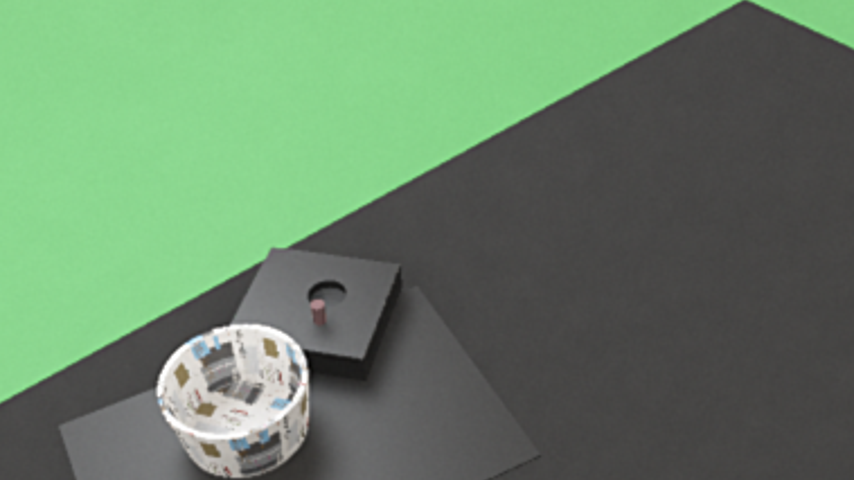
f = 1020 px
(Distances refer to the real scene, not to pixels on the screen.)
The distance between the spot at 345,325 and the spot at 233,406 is 125 mm.
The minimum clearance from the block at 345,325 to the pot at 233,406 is 13 mm.
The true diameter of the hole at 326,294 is 37 mm.
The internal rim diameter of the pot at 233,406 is 117 mm.
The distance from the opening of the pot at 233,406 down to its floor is 62 mm.
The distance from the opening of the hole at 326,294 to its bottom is 10 mm.
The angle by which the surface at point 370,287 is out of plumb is 90 degrees.
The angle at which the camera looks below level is 42 degrees.
